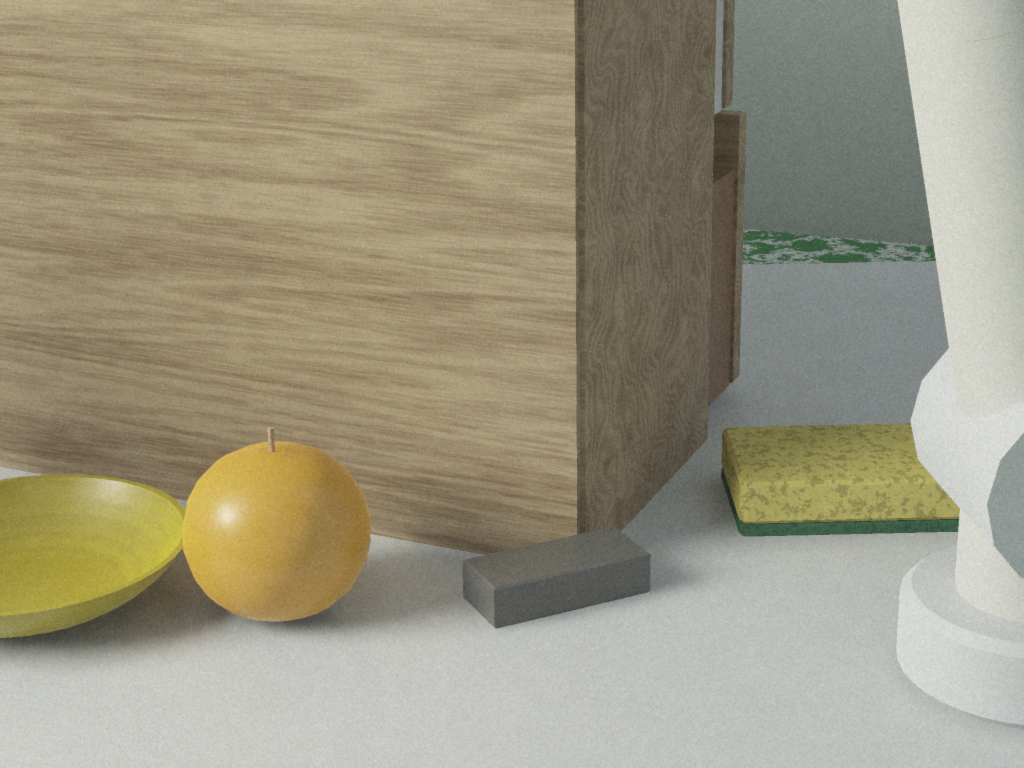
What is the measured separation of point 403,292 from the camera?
0.80 m

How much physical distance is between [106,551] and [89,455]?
3.75 inches

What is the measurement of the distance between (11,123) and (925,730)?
19.39 inches

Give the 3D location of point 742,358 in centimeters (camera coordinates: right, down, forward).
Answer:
(13.3, -1.5, 107.2)

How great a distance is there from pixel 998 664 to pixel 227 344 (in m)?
0.38

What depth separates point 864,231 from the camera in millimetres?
3842

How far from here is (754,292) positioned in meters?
1.19

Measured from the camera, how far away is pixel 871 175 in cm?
379.8

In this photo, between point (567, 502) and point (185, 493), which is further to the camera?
point (185, 493)

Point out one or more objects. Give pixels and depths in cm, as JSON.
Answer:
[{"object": "sponge", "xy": [831, 481], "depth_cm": 83.6}]

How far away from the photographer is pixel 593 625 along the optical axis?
2.513 feet

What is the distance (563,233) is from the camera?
763 millimetres

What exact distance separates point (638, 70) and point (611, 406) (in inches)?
5.77

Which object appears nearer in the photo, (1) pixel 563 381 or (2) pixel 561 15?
(2) pixel 561 15

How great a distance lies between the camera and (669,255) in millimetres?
864

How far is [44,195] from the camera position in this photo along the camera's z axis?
34.21 inches

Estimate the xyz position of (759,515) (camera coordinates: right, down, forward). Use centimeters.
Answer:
(11.2, 5.9, 84.0)

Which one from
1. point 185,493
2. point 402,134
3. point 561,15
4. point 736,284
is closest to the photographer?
point 561,15
